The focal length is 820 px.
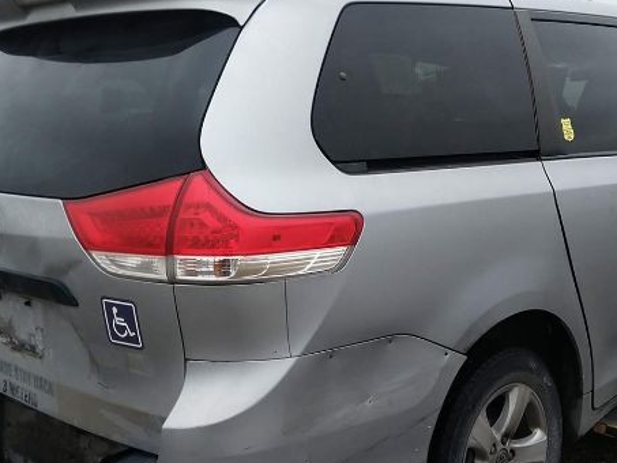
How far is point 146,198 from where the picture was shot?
6.26ft

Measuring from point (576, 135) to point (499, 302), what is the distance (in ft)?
2.70

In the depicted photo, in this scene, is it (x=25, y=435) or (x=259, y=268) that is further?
(x=25, y=435)

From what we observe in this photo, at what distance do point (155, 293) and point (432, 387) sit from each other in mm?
766

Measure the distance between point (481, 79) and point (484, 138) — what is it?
7.8 inches

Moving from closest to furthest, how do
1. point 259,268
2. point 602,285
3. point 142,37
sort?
point 259,268 → point 142,37 → point 602,285

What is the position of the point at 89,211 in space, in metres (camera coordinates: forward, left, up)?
(1.99, 0.52, 0.04)

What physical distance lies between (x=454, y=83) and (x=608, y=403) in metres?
1.34

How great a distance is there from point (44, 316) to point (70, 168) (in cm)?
40

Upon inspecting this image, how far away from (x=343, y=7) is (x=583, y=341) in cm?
135

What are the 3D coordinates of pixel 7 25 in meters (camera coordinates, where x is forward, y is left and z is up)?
(2.65, 0.92, 0.63)

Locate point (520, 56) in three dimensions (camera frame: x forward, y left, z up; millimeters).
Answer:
(2664, -696, 572)

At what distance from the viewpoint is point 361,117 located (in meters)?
2.15

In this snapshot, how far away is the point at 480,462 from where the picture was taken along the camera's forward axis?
94.7 inches

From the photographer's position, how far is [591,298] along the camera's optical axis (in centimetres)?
267

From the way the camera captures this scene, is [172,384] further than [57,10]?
No

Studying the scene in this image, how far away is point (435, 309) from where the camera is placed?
6.99ft

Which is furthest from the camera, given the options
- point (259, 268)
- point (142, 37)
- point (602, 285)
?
point (602, 285)

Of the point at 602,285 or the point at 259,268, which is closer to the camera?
the point at 259,268

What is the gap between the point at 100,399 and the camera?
207 centimetres

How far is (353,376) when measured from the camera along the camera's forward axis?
197 centimetres

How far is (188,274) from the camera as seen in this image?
185 cm

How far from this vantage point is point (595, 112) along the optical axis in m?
2.93
